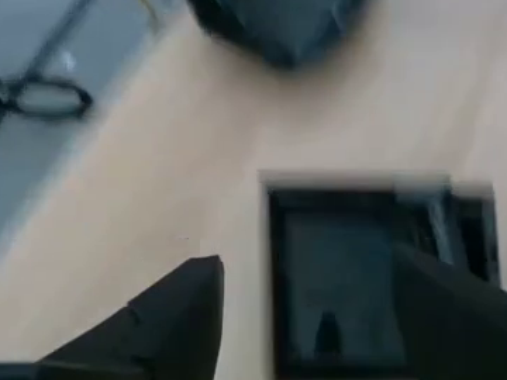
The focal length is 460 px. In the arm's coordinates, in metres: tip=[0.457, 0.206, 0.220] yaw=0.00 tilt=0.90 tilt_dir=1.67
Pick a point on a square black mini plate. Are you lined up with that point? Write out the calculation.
Square black mini plate: pixel (334, 262)
Spot straight below the gripper: (309, 312)
Gap right in the image ≈ 0.010 m
Gap up in the image ≈ 0.016 m
Image right, in the arm's axes = (cos(yaw), sin(yaw)) = (cos(0.00), sin(0.00)) = (1.000, 0.000)
Image up, in the arm's axes = (-sin(yaw), cos(yaw)) = (0.000, 1.000)
Move = gap right * image right + gap up * image up = 0.010 * (1.000, 0.000) + 0.016 * (0.000, 1.000) = (0.010, 0.016) m
Target = tip + move = (0.457, 0.206) + (0.010, 0.016) = (0.467, 0.222) m
Length of the move = sqrt(0.010^2 + 0.016^2) = 0.019 m
Lined up (within 0.02 m)? 0.019 < 0.02, so yes
